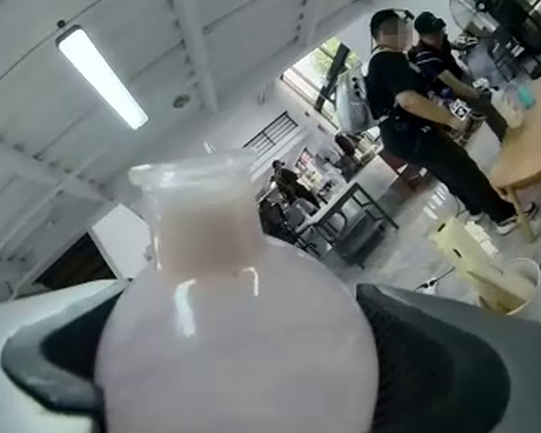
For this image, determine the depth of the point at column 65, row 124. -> around 1.70 m
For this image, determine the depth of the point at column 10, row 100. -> around 1.12 m
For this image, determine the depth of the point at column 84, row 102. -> around 1.68 m
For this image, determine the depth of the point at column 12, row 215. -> around 1.98 m
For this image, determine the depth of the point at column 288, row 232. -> around 3.77 m
